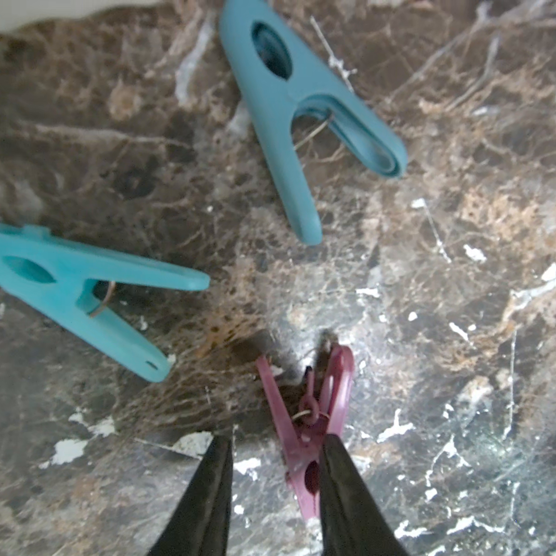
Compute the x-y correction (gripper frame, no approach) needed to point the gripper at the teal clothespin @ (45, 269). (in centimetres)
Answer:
5.6 cm to the left, 5.6 cm up.
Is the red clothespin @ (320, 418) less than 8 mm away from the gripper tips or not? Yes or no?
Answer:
No.
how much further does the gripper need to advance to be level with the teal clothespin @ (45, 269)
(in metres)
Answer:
Around 0.007 m.
